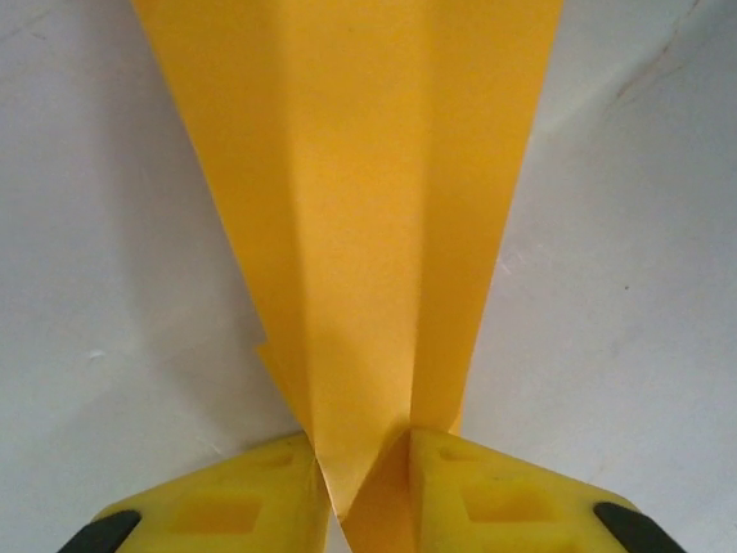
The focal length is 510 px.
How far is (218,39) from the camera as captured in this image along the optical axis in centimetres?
6.3

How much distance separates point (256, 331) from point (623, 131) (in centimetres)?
7.5

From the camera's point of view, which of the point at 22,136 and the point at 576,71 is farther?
the point at 576,71

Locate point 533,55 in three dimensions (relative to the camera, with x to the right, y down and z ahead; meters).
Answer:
(0.027, -0.036, 0.081)

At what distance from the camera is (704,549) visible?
0.429ft

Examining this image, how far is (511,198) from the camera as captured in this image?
8.8cm

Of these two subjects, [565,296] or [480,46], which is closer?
[480,46]

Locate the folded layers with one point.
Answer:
[371, 216]

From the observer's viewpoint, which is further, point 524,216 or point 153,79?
point 524,216

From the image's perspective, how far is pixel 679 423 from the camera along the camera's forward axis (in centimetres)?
11.7

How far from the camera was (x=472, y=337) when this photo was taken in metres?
0.090

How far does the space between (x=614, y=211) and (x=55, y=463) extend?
0.349 ft

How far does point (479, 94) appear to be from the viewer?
77mm

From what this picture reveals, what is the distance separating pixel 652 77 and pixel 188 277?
8.9 centimetres

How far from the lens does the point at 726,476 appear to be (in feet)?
0.413

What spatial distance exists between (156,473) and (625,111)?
0.341 ft

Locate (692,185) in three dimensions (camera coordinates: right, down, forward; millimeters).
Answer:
(64, -18, 100)

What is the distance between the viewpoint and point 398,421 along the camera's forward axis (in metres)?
0.084
